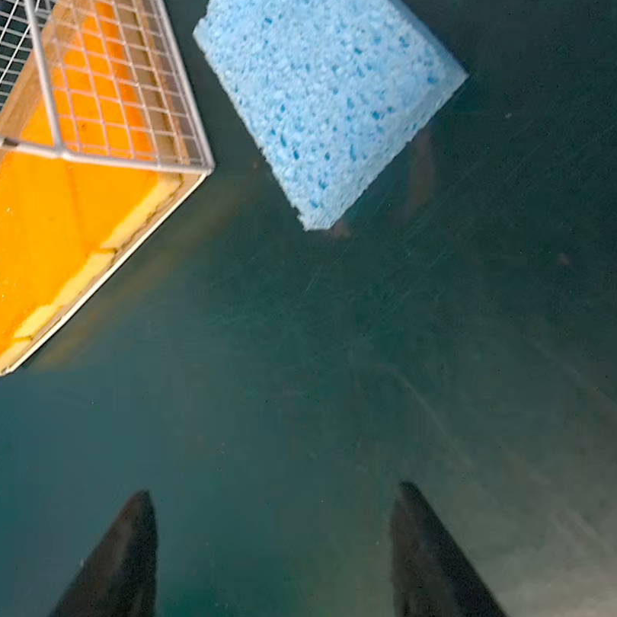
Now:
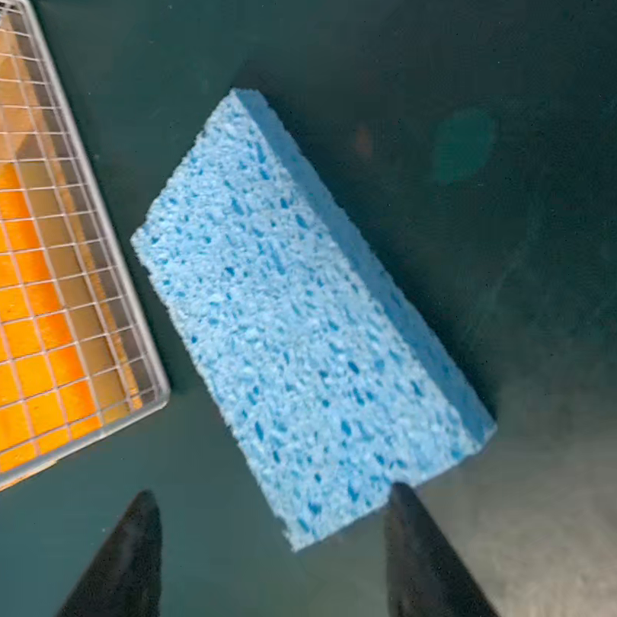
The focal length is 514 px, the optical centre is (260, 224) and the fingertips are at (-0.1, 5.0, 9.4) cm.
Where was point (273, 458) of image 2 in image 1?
[293, 157]
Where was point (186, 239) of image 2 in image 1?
[236, 11]
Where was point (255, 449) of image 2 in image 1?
[279, 158]
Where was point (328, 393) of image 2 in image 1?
[338, 81]
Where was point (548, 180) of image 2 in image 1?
out of view
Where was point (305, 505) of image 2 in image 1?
[316, 184]
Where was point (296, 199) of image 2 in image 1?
out of view
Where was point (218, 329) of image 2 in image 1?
[256, 72]
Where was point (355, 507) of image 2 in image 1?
[354, 166]
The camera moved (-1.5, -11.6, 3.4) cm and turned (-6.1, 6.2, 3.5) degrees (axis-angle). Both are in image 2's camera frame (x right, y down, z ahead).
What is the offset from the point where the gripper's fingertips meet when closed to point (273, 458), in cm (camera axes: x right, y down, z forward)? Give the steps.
Match in image 1: (293, 157)
Lens distortion: small
Without the rotation = (293, 157) rotated by (6.1, -6.2, -3.5) degrees = (231, 100)
Parallax in y = 100 - 458 = -358 px
Pixels from centre = 100 - 224 = -124 px
Depth = (focal length * move down - pixels from centre * move ahead) / parallax = (514 * (-11.6) - (-124) * 3.4) / (-358) = (-5962.4 - (-421.6)) / (-358) = -5540.8 / (-358) = 15.5 cm
Right of the camera ≈ 0.4 cm
Down from the camera ≈ 6.6 cm
From the fingertips = (right, down, depth) - fingertips = (0.4, 6.6, 15.5) - (-0.1, 5.0, 9.4) = (0.5, 1.6, 6.1) cm
Between the fingers? no
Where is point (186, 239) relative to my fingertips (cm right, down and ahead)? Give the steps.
Match in image 1: (236, 11)
Lens distortion: small
Without the rotation = (236, 11) rotated by (6.1, -6.2, -3.5) degrees = (161, -56)
Parallax in y = -56 - 239 = -295 px
Pixels from centre = -56 - 224 = -280 px
Depth = (focal length * move down - pixels from centre * move ahead) / parallax = (514 * (-11.6) - (-280) * 3.4) / (-295) = (-5962.4 - (-952)) / (-295) = -5010.4 / (-295) = 17.0 cm
Right of the camera = (x - centre x) * depth / focal length = (186 - 260) * 17.0 / 514 = -2.4 cm
Down from the camera = (y - centre y) * depth / focal length = (239 - 224) * 17.0 / 514 = 0.5 cm
From the fingertips = (right, down, depth) - fingertips = (-2.4, 0.5, 17.0) - (-0.1, 5.0, 9.4) = (-2.3, -4.5, 7.6) cm
Between the fingers? no
